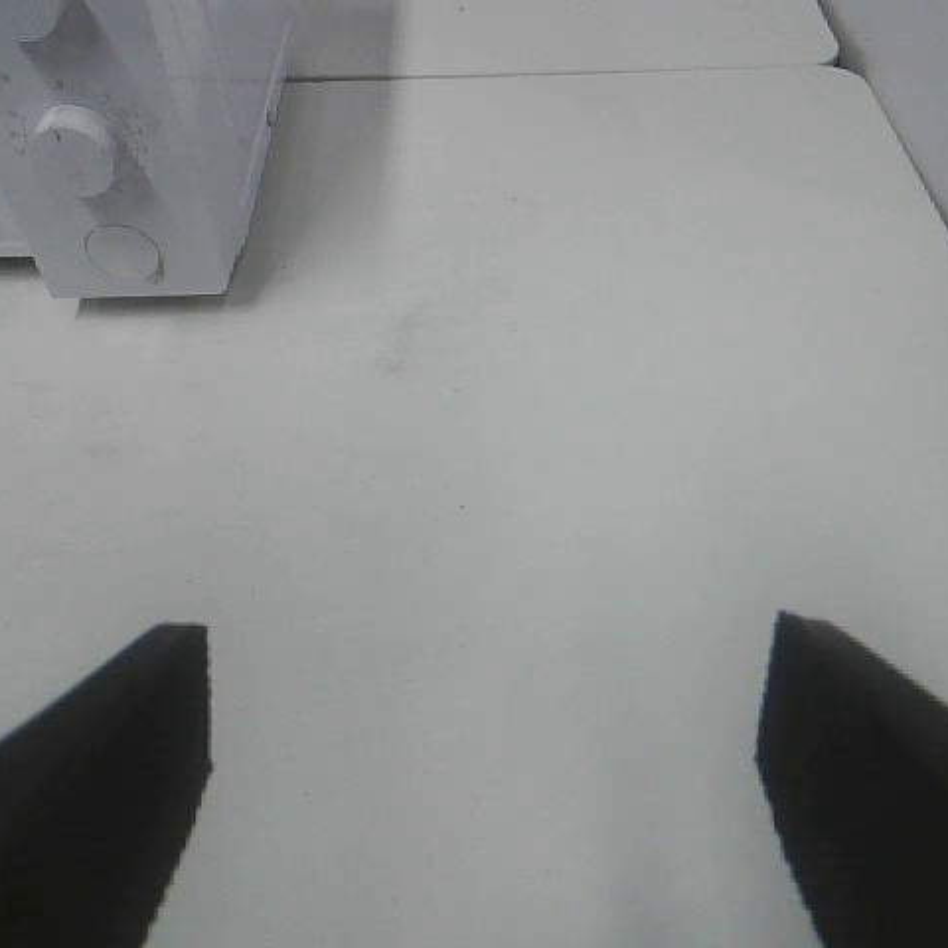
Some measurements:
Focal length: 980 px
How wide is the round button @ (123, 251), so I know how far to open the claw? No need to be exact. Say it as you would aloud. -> Four centimetres
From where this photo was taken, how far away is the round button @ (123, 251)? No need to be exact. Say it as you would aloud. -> Fifty centimetres
